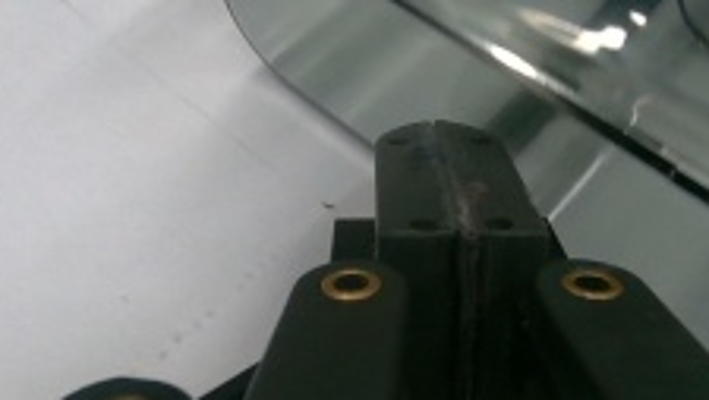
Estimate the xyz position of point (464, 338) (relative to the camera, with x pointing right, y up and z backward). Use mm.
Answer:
(14, -17, -83)

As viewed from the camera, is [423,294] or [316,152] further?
[316,152]

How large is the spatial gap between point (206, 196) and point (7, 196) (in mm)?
38

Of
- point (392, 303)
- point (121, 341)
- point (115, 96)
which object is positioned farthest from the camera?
point (115, 96)

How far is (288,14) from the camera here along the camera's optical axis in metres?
0.15

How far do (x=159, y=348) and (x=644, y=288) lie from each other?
0.08 meters

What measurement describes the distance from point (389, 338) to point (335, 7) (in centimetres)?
9.3

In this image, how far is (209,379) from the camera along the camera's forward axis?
0.11 meters

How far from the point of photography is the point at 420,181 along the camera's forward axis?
0.09 metres

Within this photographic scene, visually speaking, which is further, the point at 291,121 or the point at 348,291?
the point at 291,121

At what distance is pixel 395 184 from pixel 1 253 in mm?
77

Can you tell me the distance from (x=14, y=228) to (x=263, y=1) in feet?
0.22

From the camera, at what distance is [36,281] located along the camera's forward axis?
12.2 cm

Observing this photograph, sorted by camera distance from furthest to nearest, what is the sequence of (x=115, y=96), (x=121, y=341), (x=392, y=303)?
(x=115, y=96)
(x=121, y=341)
(x=392, y=303)

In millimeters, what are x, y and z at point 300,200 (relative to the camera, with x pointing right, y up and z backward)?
(-9, 0, -126)

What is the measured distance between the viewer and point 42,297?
0.396ft

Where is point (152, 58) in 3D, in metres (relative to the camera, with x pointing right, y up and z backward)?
(-0.041, 0.029, -0.145)

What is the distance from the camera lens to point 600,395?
0.191ft

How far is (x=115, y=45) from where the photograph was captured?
148 millimetres

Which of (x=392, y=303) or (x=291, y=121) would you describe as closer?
(x=392, y=303)

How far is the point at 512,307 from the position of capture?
8.2cm

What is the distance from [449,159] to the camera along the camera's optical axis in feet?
0.33

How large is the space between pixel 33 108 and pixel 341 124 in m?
0.06
